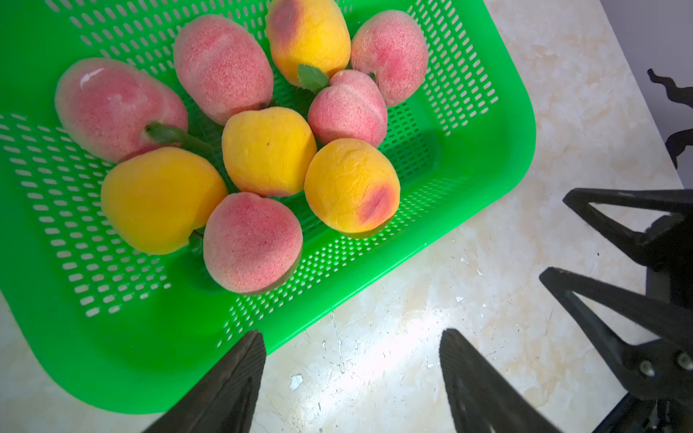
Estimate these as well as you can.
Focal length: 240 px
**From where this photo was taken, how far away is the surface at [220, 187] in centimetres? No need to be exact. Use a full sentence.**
In camera coordinates, the surface at [220, 187] has a depth of 18 cm.

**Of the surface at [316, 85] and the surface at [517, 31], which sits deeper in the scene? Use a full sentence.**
Ranking the surface at [316, 85] and the surface at [517, 31] by depth, the farther comes out as the surface at [517, 31].

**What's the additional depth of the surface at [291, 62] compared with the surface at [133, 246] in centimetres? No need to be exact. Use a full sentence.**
Behind the surface at [133, 246], at a greater camera distance, sits the surface at [291, 62], by 4 cm.

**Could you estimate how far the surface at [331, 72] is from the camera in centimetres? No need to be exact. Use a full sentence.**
In this image, the depth of the surface at [331, 72] is roughly 22 cm.

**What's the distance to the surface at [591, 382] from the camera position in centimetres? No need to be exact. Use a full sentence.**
Relative to the camera, the surface at [591, 382] sits at a depth of 32 cm.

